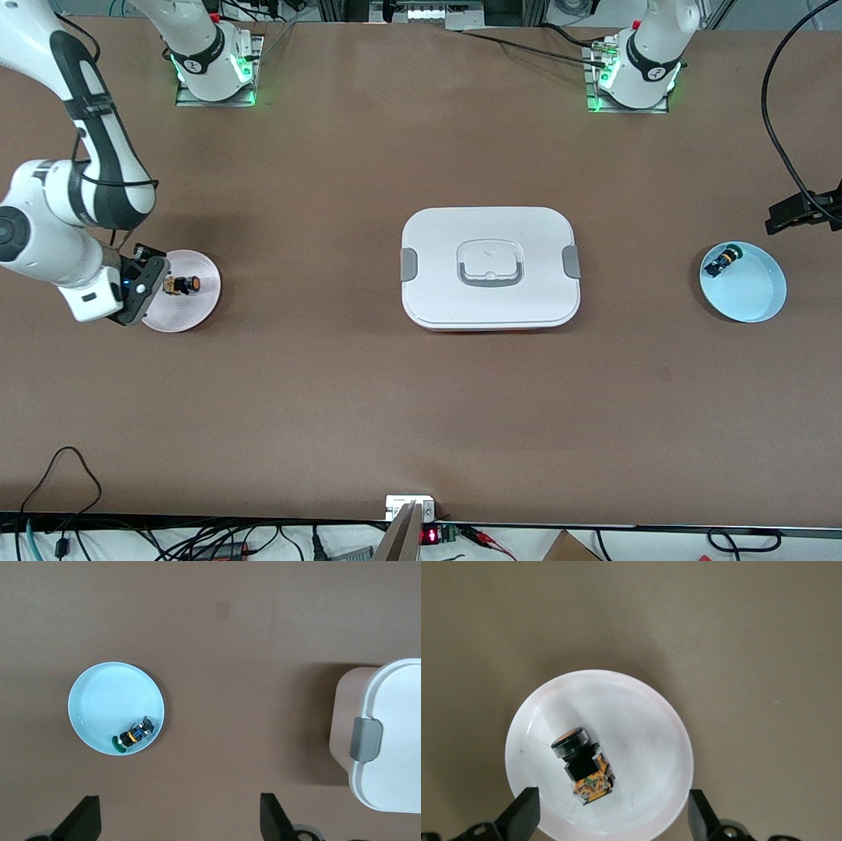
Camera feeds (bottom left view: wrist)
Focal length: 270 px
- does the gripper need to shift left to line up with the blue plate at column 102, row 697
Reply YES or NO.
- YES
- In this wrist-cam shot, should you move up or down to point straight at the blue plate at column 102, row 697?
- up
- How far do the fingertips need to slide left or right to match up with the container at column 393, row 736 (centimeters)? No need to be exact. Say it as you would aloud.
- right by twenty-nine centimetres
- Is the small green-capped switch at column 134, row 735 inside 50 centimetres of the manipulator's finger tips? Reply YES or NO.
- YES
- How far is it, along the gripper's heading, from the fingertips to the blue plate at column 102, row 697 (centimeters)? No need to be exact. Say it as you would aloud.
- thirty-seven centimetres
